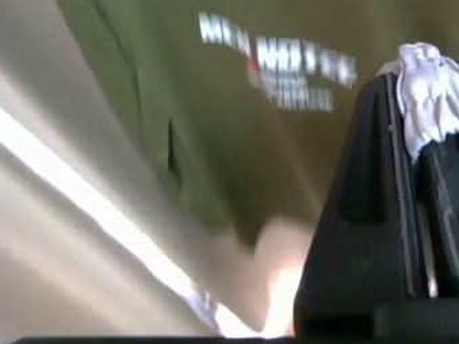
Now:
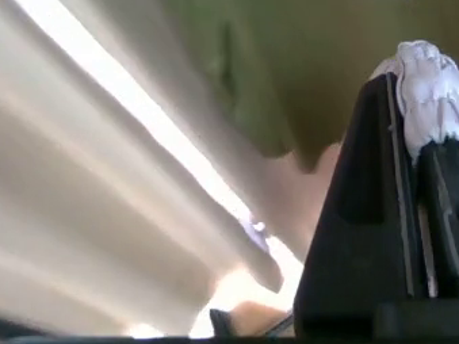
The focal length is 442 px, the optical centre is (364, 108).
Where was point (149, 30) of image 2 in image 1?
[97, 129]
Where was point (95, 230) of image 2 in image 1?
[31, 321]
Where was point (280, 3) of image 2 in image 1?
[222, 108]
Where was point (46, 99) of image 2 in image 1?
out of view
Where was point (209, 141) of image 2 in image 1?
[153, 223]
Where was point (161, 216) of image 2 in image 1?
[103, 297]
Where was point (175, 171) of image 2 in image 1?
[119, 255]
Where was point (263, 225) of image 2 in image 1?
[208, 295]
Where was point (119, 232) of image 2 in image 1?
[57, 319]
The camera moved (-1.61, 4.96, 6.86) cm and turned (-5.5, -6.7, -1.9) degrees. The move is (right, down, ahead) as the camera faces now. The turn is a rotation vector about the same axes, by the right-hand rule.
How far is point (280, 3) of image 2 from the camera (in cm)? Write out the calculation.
Same point in image 1: (222, 108)
Lens distortion: small
Without the rotation = (222, 108) rotated by (5.5, 6.7, 1.9) degrees = (277, 62)
Disparity in y = 62 − 3 = 59 px
Pixels from centre = 62 − 108 = -46 px
Depth = (focal length × move down − pixels from centre × move ahead) / disparity = (442 × 4.96 − (-46) × 6.86) / 59 = (2192.32 − (-315.56)) / 59 = 2507.88 / 59 = 42.5 cm
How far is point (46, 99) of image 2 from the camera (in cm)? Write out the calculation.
Same point in image 1: out of view, so can't triangulate
Depth by eye ≈ 49.5 cm
